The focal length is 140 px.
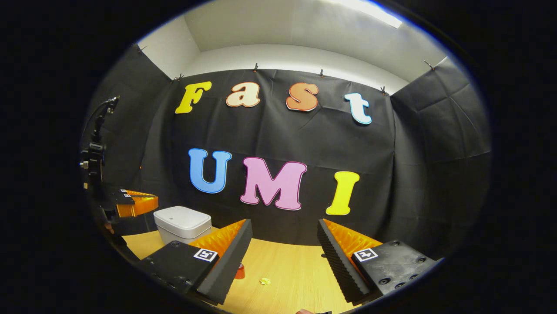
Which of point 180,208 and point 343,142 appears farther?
point 343,142

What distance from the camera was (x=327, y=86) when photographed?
82.6 cm

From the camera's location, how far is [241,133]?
81.8cm

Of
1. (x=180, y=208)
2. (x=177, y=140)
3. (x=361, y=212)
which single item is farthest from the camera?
(x=177, y=140)

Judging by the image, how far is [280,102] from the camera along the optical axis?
0.83 metres

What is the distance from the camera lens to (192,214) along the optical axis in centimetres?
48.4

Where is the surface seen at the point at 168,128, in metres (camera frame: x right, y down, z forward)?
(-0.921, -0.298, 0.846)

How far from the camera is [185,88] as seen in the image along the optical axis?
0.88 metres

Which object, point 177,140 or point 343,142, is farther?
point 177,140

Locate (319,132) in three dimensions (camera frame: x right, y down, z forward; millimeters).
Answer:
(226, -182, 765)

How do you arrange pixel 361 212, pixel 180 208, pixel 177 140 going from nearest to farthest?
pixel 180 208 < pixel 361 212 < pixel 177 140

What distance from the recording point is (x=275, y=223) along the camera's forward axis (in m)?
0.78

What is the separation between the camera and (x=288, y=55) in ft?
3.05

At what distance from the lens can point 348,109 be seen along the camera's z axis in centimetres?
77.1

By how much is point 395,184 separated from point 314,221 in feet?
1.93

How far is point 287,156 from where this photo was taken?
76.5cm

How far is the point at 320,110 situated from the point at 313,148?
0.28m

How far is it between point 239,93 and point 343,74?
857mm

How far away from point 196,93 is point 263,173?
0.93m

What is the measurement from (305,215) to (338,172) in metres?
0.35

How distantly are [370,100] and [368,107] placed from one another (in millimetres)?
95

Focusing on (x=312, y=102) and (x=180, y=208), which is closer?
(x=180, y=208)

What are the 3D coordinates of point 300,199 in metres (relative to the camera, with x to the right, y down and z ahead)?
(0.114, 0.247, 0.758)
